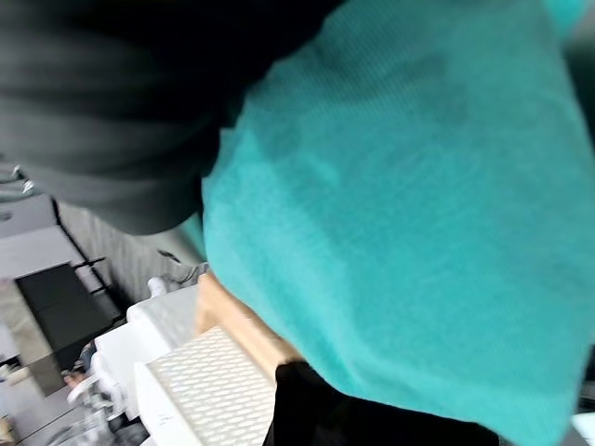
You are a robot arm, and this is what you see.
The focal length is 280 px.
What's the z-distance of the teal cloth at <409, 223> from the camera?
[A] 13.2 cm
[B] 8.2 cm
[B]
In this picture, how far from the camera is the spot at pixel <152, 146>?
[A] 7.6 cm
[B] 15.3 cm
[A]
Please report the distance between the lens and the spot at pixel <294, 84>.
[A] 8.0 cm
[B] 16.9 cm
[A]
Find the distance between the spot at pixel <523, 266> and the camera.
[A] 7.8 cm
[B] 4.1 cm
[A]
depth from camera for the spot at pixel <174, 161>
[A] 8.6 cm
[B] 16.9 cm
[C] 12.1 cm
[A]
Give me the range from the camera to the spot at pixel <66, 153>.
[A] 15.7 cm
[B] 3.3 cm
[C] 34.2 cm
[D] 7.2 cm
[D]
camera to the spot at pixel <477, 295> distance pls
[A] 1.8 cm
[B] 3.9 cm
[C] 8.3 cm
[C]
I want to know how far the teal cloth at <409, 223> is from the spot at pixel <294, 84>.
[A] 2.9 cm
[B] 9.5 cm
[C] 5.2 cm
[C]
